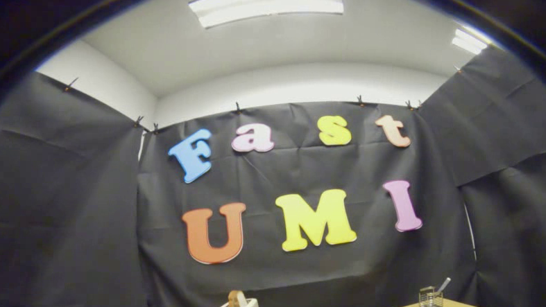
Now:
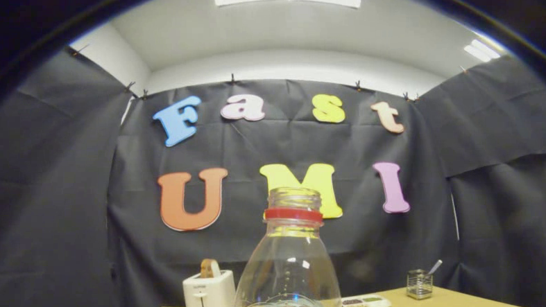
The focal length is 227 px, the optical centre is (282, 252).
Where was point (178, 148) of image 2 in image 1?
[196, 184]
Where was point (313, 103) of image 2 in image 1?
[318, 127]
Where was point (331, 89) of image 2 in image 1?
[335, 108]
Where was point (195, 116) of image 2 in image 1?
[208, 151]
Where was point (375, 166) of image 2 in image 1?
[385, 186]
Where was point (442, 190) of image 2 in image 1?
[455, 201]
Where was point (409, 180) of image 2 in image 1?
[420, 194]
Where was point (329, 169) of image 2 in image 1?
[341, 194]
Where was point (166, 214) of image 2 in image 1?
[193, 249]
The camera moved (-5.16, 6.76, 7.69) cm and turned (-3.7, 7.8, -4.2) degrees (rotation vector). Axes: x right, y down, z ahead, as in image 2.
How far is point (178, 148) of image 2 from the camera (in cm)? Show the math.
Same point in image 1: (196, 184)
Lens distortion: too large to triangulate
Depth by eye ≈ 89.7 cm
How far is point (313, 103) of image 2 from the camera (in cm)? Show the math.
Same point in image 1: (318, 127)
Lens distortion: too large to triangulate
Depth by eye ≈ 97.3 cm
